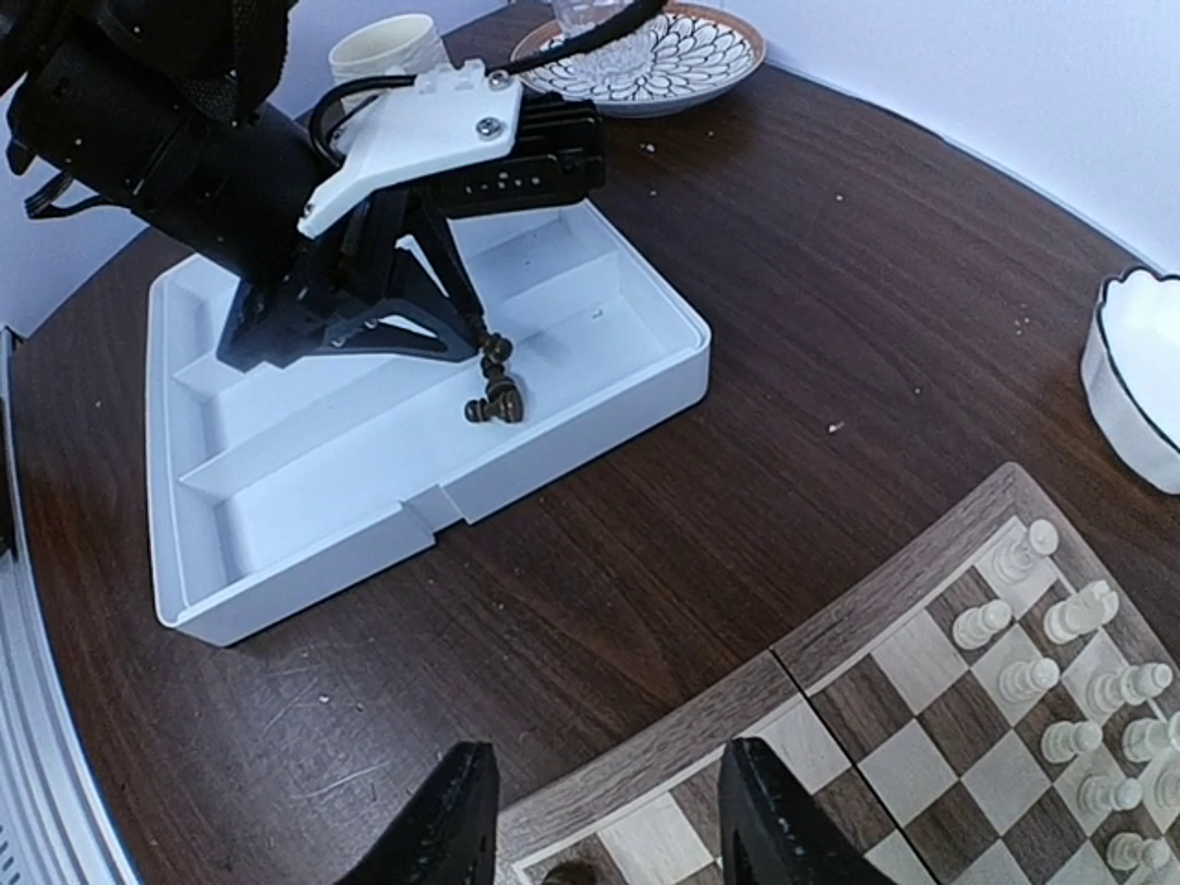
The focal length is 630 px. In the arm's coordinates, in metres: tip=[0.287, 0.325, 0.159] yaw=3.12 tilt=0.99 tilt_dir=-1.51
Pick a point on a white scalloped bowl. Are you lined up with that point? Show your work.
White scalloped bowl: pixel (1132, 349)
Going straight down, the gripper lands at: (652, 784)
Offset right in the image ≈ 0.297 m
Offset up in the image ≈ 0.185 m
Image right, in the arm's axes = (cos(yaw), sin(yaw)) = (cos(3.12), sin(3.12)) = (-1.000, 0.022)
Image up, in the arm's axes = (-sin(yaw), cos(yaw)) = (-0.022, -1.000)
Move = offset right × image right + offset up × image up = 0.297 × (-1.000, 0.022) + 0.185 × (-0.022, -1.000) = (-0.301, -0.178) m
New position = tip + move = (0.287, 0.325) + (-0.301, -0.178) = (-0.014, 0.147) m
Length of the move = √((-0.301)² + (-0.178)²) = 0.350 m
Lined up (within 0.02 m)? 0.350 ≥ 0.02, so no
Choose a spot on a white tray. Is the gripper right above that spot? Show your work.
White tray: pixel (301, 478)
Going straight down, the gripper lands at: (652, 784)
Offset right in the image ≈ -0.177 m
Offset up in the image ≈ 0.143 m
Image right, in the arm's axes = (cos(yaw), sin(yaw)) = (cos(3.12), sin(3.12)) = (-1.000, 0.022)
Image up, in the arm's axes = (-sin(yaw), cos(yaw)) = (-0.022, -1.000)
Move = offset right × image right + offset up × image up = -0.177 × (-1.000, 0.022) + 0.143 × (-0.022, -1.000) = (0.174, -0.147) m
New position = tip + move = (0.287, 0.325) + (0.174, -0.147) = (0.461, 0.178) m
Length of the move = √(0.174² + (-0.147)²) = 0.228 m
Lined up (within 0.02 m)? 0.228 ≥ 0.02, so no
